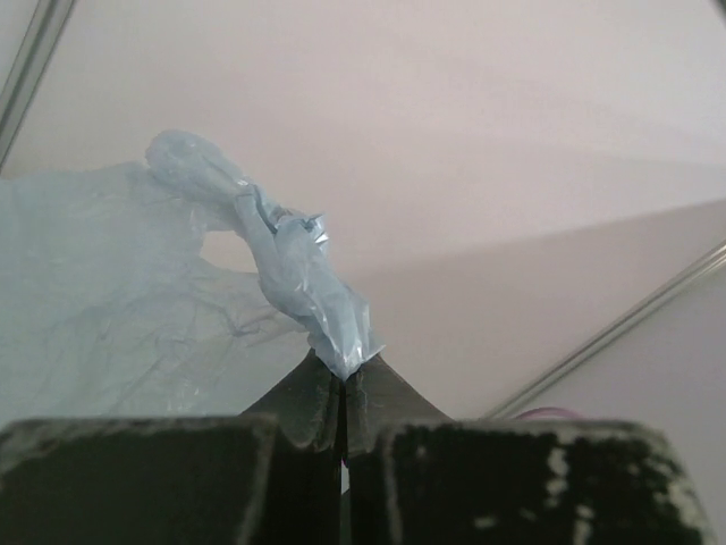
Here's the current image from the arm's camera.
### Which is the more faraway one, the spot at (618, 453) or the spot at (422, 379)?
The spot at (422, 379).

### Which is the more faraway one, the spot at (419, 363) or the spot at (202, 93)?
The spot at (419, 363).

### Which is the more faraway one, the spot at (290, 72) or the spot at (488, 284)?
The spot at (488, 284).

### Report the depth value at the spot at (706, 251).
1012 millimeters.

